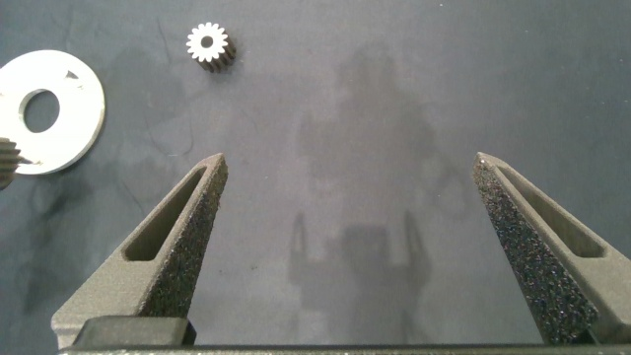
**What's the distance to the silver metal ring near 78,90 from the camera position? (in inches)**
13.5

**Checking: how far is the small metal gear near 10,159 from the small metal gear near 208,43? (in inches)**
8.0

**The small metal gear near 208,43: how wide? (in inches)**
1.5

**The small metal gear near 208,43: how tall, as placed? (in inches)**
1.0

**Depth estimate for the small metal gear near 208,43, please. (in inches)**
12.7

